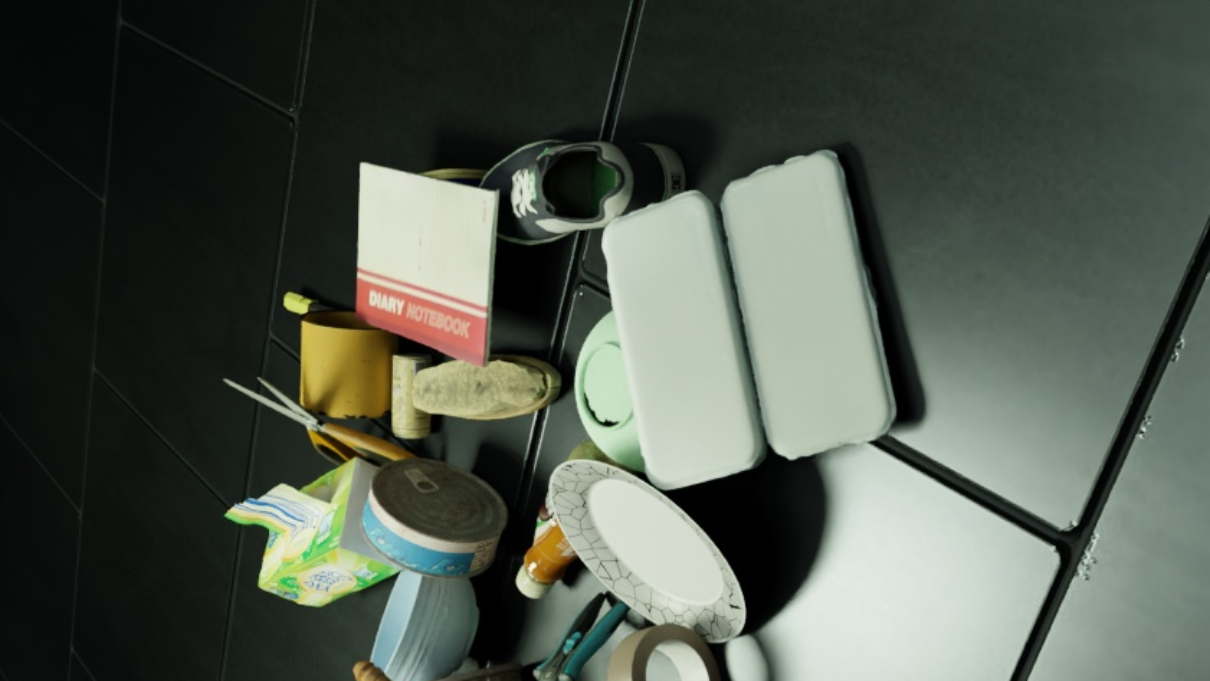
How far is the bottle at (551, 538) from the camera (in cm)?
112.9
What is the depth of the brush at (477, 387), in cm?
121.1
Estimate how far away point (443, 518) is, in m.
1.20
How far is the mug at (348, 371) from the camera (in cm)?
134.1
